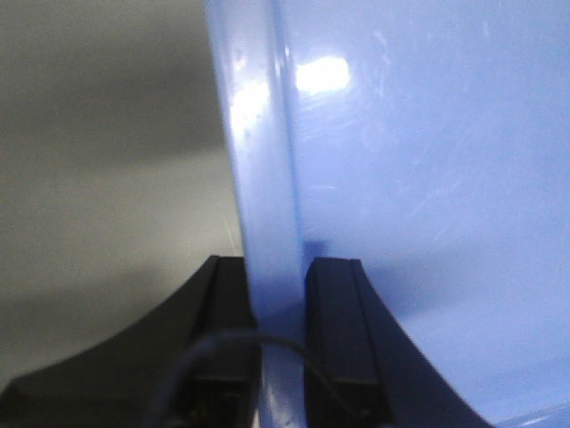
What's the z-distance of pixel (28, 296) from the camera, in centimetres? 99.4
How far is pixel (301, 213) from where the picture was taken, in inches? 5.1
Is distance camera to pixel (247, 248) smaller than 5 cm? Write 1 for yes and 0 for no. 0
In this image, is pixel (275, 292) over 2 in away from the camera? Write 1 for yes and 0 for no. 1
